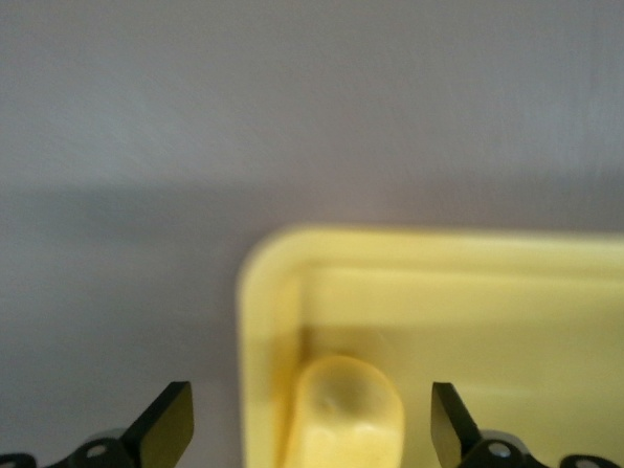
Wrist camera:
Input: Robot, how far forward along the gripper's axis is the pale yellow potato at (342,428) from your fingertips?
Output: Around 3.3 centimeters.
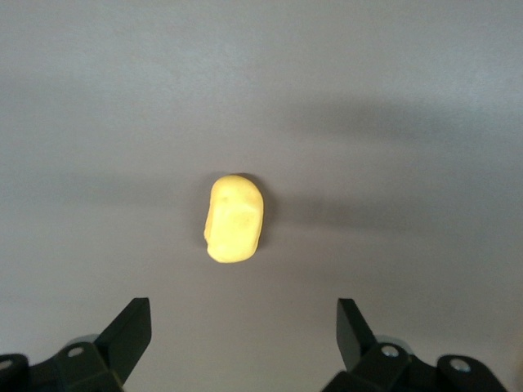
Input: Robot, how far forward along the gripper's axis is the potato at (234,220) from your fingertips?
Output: Around 13.6 centimeters.
